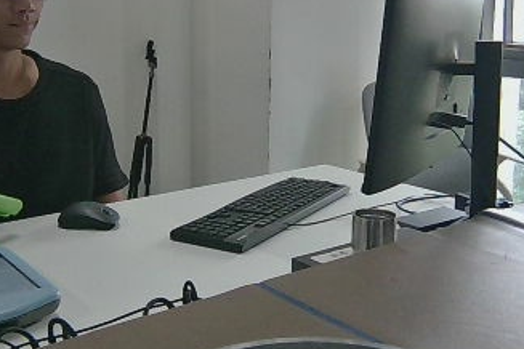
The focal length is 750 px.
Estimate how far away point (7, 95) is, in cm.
141.6
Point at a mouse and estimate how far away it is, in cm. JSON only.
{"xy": [84, 215], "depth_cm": 129.0}
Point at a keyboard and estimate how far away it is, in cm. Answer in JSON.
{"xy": [255, 216], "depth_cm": 130.9}
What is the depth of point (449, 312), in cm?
71.5
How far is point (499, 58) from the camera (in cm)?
113.1
